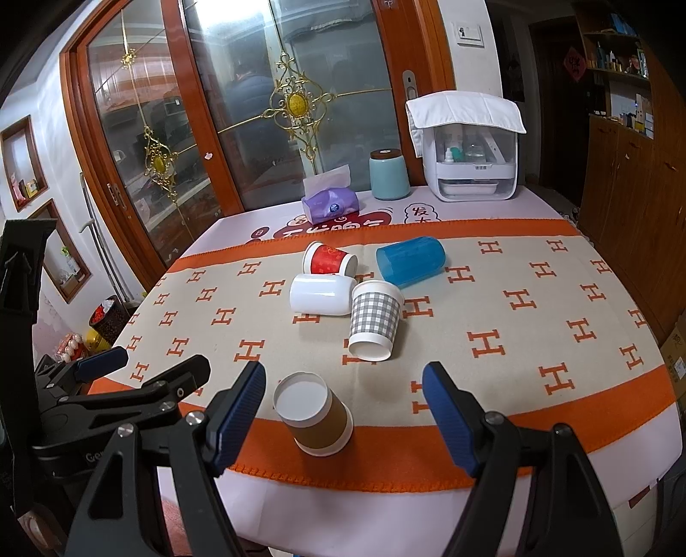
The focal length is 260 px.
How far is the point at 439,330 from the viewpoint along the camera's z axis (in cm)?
34.9

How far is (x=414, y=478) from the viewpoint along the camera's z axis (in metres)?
0.212

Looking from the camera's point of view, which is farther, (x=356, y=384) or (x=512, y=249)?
(x=512, y=249)

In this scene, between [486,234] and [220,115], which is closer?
[486,234]

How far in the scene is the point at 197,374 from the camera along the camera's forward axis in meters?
0.135

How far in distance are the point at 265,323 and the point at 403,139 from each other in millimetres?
676

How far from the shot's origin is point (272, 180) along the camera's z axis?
0.851 meters

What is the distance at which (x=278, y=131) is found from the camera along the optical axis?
0.728 meters

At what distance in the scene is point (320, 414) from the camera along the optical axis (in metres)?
0.213

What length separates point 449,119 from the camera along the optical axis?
1.545 feet

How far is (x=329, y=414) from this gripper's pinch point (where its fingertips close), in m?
0.117

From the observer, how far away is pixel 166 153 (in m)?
0.789

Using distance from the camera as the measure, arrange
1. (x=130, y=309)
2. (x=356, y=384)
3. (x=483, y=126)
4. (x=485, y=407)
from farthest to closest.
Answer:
1. (x=130, y=309)
2. (x=483, y=126)
3. (x=356, y=384)
4. (x=485, y=407)

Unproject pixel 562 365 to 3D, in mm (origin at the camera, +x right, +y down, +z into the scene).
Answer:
(292, 94, 250)

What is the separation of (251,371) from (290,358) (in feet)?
0.854

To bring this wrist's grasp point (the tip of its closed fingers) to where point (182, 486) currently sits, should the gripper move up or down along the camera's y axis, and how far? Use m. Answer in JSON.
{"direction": "down", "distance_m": 0.018}

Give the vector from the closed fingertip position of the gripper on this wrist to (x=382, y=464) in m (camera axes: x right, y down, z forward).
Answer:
(0.040, 0.141, 0.103)

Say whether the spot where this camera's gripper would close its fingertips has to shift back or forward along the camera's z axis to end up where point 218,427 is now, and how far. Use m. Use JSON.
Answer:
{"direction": "back", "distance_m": 0.053}

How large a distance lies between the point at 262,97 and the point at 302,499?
0.983m

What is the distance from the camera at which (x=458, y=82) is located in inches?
20.83

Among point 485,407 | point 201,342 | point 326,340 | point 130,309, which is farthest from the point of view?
point 130,309

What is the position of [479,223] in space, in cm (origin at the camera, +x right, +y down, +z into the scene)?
(31.4, -16.6, 53.6)

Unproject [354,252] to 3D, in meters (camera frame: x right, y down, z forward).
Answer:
(0.022, -0.088, 0.536)

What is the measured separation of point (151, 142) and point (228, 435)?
1.236 meters

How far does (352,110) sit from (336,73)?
0.139 m

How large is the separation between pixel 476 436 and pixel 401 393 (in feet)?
0.757

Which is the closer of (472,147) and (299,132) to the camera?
(472,147)
